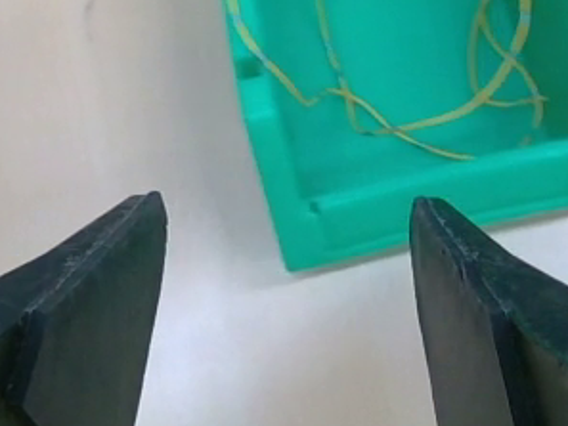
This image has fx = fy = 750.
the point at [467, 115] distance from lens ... 0.290 metres.
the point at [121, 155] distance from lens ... 0.299 metres.
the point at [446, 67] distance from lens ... 0.294 metres.
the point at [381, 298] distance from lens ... 0.282 metres.
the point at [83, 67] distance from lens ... 0.307 metres.
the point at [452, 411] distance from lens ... 0.114 metres.
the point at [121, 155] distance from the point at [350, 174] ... 0.091 metres.
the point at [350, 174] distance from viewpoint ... 0.290 metres.
